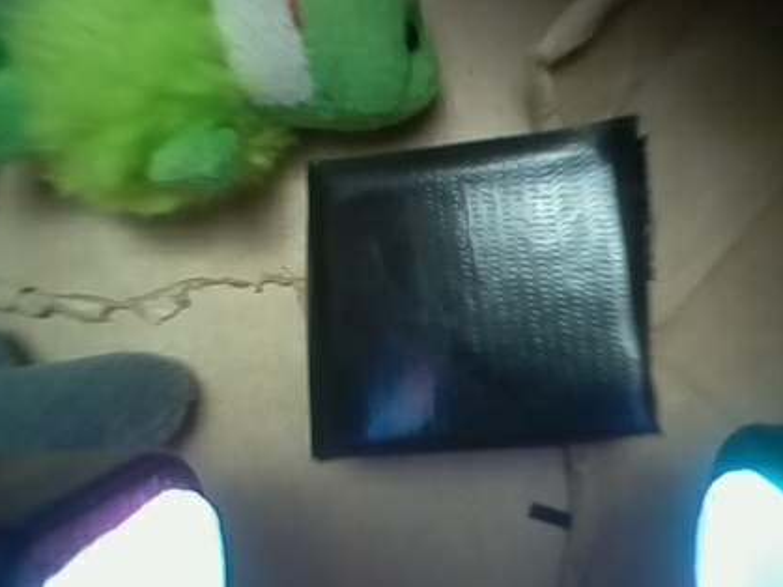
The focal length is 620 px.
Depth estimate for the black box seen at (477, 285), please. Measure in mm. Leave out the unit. 80
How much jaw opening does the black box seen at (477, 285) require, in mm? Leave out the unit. 45
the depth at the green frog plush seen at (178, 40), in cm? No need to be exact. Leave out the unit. 8
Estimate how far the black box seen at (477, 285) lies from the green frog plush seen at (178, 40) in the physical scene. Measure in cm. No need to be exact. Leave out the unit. 5
